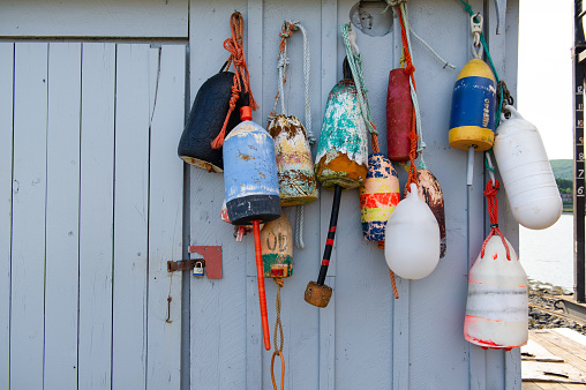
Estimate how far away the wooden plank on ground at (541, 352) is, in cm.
298.8
